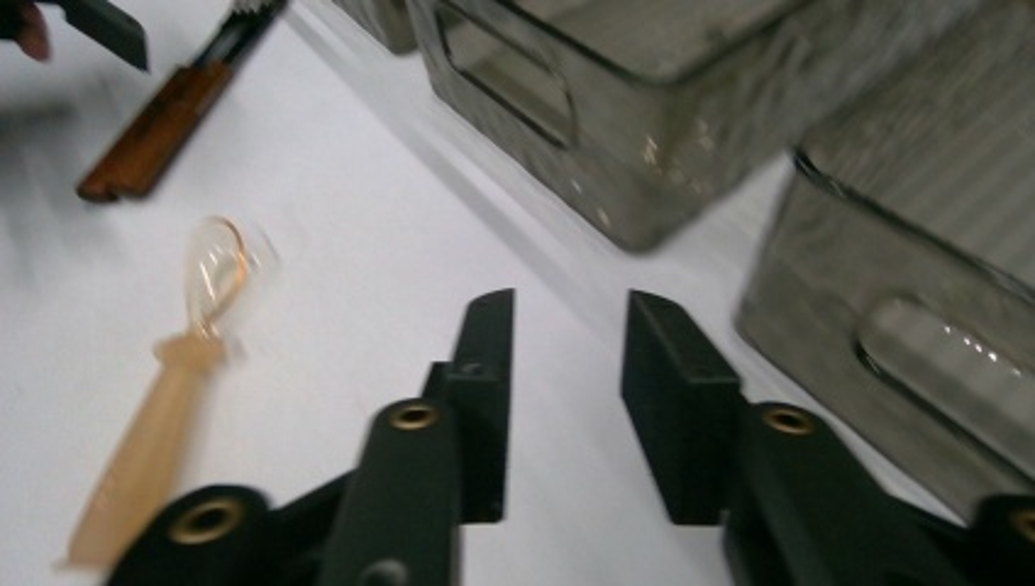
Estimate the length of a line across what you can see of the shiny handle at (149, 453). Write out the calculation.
Real span ~ 1.9 cm
Edges: (122, 441), (177, 466)
Span in the image = sqrt((177 - 122)**2 + (466 - 441)**2) = 60 px
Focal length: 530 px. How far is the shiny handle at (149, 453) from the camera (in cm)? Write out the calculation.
Distance = focal length * real span / span in the image = 530 * 1.9 / 60 = 16.8 cm
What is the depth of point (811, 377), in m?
0.159
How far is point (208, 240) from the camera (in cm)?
23.5
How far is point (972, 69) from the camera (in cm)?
18.3
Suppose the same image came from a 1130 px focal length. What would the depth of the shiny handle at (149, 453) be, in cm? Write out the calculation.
Distance = focal length * real span / span in the image = 1130 * 1.9 / 60 = 35.8 cm
